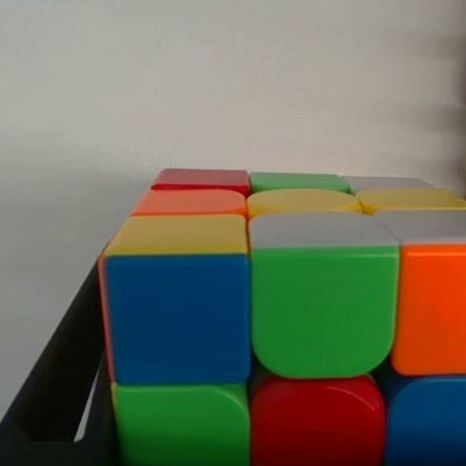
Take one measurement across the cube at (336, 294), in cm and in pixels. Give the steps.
Physical size ≈ 1.9 cm
Edge pixels: (252, 296), (396, 293)
Size in pixels = √((396 - 252)² + (296 - 293)²) = 144 px
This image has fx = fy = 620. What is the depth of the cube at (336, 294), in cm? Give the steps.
Distance from the camera = focal length × physical size / size in pixels = 620 × 1.9 / 144 = 8.2 cm
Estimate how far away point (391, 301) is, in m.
0.08
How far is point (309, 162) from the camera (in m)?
0.18
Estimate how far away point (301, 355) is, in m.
0.08
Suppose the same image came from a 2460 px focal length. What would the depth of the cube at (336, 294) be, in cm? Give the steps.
Distance from the camera = focal length × physical size / size in pixels = 2460 × 1.9 / 144 = 32.5 cm
